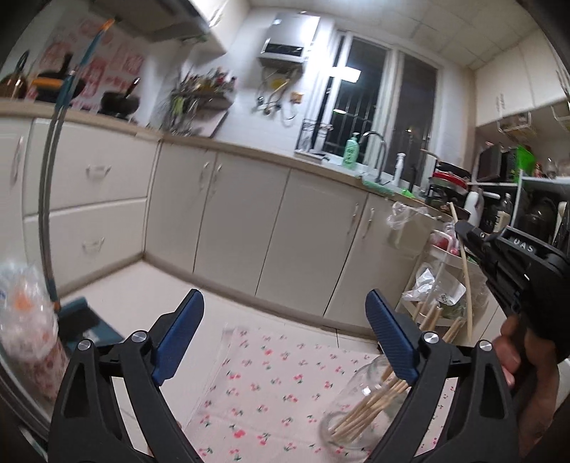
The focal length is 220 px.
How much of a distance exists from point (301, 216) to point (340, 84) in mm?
1299

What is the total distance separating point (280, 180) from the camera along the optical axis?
102.9 cm

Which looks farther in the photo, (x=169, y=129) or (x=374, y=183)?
(x=169, y=129)

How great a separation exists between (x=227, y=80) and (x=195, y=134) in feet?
1.669

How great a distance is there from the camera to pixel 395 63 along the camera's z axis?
135.9cm

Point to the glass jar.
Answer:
(351, 420)

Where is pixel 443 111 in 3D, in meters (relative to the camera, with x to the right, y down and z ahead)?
(1.401, -1.050, 1.313)

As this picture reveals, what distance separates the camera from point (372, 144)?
1559mm

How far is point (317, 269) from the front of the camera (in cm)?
107.2

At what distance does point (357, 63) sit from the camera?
1.433 metres

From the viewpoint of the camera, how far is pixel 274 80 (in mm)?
1429

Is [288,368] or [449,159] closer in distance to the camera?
[288,368]

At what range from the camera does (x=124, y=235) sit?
1022mm

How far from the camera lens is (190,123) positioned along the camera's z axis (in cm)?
141.7

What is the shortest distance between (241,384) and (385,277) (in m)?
0.969

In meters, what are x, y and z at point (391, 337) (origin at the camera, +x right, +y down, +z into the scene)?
(0.049, 0.047, 0.081)

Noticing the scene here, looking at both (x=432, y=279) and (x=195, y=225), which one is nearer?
(x=432, y=279)

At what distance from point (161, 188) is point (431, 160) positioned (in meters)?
2.004
